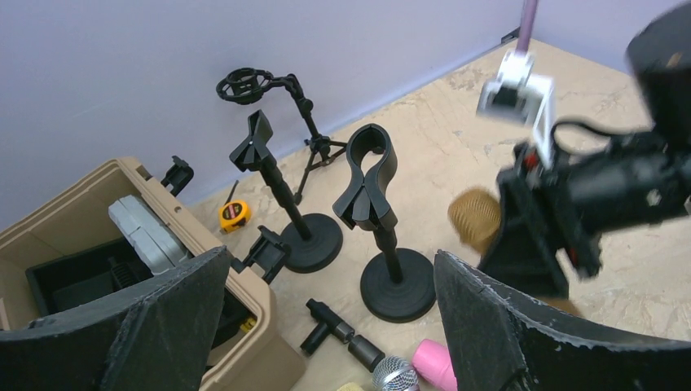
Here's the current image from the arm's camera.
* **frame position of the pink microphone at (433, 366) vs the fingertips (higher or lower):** lower
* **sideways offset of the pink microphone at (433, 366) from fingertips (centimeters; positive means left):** -10
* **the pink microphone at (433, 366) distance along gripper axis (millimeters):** 35
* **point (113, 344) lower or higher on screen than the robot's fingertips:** lower
